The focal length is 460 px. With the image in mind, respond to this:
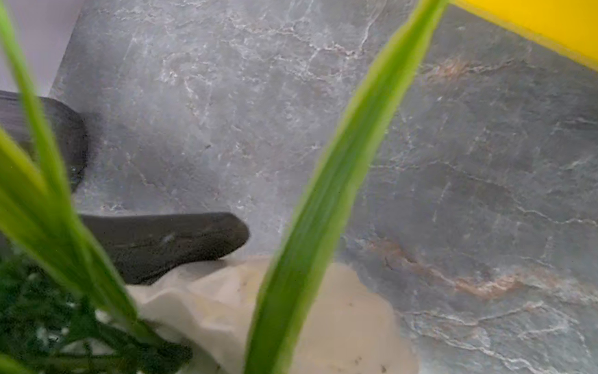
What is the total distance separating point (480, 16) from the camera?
255 millimetres

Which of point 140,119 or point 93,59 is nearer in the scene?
point 140,119

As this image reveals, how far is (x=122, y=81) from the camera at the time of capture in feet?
1.459

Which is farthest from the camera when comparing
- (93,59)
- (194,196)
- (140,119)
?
(93,59)

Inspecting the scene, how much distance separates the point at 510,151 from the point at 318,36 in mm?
145

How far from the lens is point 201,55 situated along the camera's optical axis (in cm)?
38.3

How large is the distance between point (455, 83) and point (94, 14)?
1.291 ft

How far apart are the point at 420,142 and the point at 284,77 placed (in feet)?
0.367

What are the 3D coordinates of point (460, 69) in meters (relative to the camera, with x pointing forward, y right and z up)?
(0.257, 0.087, 0.058)

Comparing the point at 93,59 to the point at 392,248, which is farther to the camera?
the point at 93,59

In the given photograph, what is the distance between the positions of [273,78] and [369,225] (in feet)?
0.413

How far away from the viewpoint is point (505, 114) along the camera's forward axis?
9.45 inches

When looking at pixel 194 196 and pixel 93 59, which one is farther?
pixel 93 59

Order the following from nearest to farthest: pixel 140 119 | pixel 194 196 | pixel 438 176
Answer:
pixel 438 176 → pixel 194 196 → pixel 140 119

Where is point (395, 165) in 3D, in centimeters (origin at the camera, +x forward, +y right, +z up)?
(27.0, 5.6, 1.0)

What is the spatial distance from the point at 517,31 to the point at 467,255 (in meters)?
0.108

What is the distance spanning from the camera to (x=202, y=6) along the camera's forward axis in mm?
391

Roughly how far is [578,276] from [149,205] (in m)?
0.318

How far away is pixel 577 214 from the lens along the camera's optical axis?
0.702 ft

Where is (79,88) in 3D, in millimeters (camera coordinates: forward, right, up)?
(491, -231, 94)

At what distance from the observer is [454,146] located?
0.252m

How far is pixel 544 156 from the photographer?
22.6 centimetres

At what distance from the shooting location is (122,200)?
1.377 ft
